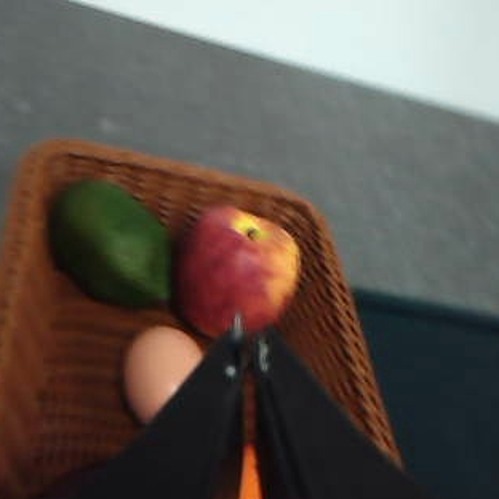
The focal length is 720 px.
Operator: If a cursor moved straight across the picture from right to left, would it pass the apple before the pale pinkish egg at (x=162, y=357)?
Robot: Yes.
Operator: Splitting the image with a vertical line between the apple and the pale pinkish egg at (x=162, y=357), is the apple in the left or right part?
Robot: Right.
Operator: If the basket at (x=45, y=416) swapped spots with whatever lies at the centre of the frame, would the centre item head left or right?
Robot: Left.
